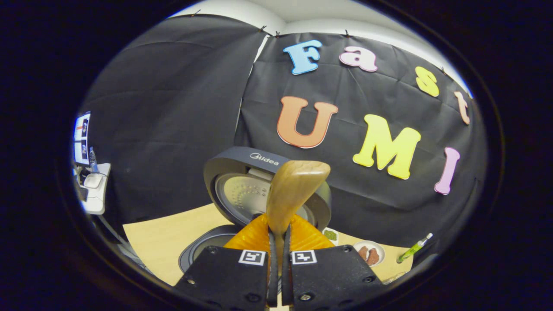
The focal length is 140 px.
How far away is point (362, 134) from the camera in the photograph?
611 millimetres

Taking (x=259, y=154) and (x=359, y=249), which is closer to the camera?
(x=259, y=154)

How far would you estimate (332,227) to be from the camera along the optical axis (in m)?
0.694

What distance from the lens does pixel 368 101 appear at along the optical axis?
56.5 centimetres

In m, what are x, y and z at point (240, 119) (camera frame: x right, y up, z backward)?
(-0.240, 0.282, -0.844)

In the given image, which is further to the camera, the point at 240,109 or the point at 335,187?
the point at 240,109

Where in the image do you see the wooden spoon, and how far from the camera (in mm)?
(293,190), 87 mm

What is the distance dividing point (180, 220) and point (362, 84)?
1137mm

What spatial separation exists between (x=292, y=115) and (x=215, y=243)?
2.382ft

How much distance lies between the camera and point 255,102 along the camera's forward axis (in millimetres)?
799

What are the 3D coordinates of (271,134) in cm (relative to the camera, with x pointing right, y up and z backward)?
(-3.2, 15.6, -78.2)

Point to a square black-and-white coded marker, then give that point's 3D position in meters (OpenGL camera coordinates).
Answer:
(252, 257), at (-0.014, -0.064, -0.058)

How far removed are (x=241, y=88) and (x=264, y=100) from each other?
0.607 feet

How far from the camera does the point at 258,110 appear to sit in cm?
79.5

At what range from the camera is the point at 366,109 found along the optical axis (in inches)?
22.86

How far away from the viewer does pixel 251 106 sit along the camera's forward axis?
0.811m

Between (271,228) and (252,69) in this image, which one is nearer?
(271,228)

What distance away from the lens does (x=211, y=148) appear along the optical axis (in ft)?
2.608

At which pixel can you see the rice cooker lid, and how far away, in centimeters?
[242,162], 15.4 centimeters

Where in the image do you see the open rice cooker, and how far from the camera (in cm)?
[242,194], 22.3 cm

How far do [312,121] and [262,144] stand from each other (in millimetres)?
323
